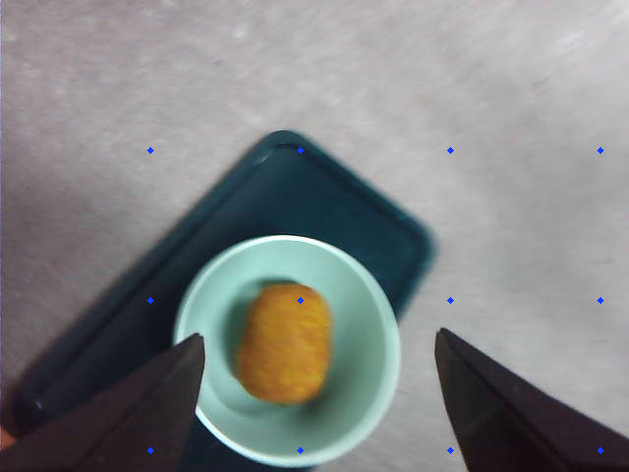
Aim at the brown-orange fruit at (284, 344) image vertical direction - down
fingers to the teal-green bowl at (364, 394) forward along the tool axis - 10.5 centimeters
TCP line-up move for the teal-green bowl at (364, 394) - right 2.4 centimeters; down 10.5 centimeters
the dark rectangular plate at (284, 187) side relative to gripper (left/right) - left
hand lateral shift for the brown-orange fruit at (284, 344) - left 2.3 centimeters
